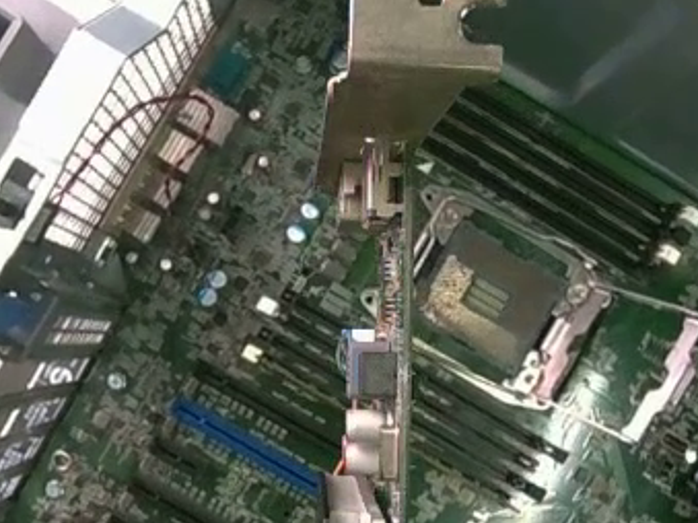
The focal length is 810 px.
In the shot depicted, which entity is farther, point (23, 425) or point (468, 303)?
point (468, 303)

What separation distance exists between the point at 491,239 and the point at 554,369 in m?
0.067

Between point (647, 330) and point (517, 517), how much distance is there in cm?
10.8

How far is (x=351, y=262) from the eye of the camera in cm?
37.9

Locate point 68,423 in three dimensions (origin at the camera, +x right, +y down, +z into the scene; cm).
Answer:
(-13.1, 7.5, 36.9)

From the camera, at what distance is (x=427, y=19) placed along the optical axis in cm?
12.3

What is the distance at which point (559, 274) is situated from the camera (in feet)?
1.258

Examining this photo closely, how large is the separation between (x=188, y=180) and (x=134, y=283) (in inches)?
2.10

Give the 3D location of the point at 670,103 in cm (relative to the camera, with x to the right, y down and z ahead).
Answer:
(12.7, -6.1, 33.3)

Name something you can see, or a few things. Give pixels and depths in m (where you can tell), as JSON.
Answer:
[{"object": "gpu", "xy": [377, 476]}, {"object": "motherboard", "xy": [182, 336], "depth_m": 0.373}, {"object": "CPU socket", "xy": [499, 293], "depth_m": 0.382}]

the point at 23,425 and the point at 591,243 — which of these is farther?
the point at 591,243

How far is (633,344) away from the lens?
15.17 inches

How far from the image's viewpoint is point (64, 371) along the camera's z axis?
333 mm

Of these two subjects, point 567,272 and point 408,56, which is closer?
point 408,56

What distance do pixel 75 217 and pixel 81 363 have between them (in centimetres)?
7.5

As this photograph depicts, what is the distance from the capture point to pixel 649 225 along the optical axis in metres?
0.387

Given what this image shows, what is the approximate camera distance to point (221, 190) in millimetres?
380

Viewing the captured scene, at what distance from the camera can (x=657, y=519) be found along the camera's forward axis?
0.378 m
